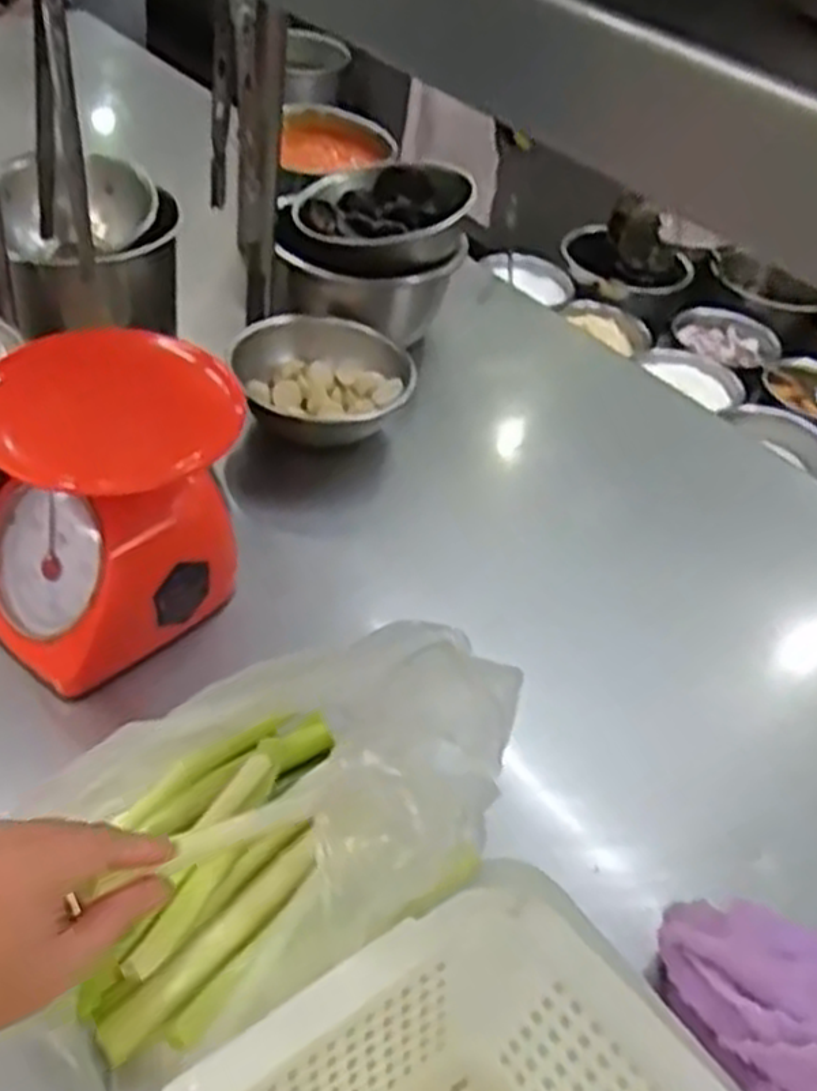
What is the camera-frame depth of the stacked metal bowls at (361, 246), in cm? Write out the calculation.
Opposite edges: (273, 252), (467, 252)
Physical span parallel to the image plane: about 19.2 cm
Span in pixels = 467 - 273 = 194 px
Focal length: about 1000 px
Depth = focal length * physical span / span in pixels = 1000 * 19.2 / 194 = 99.0 cm
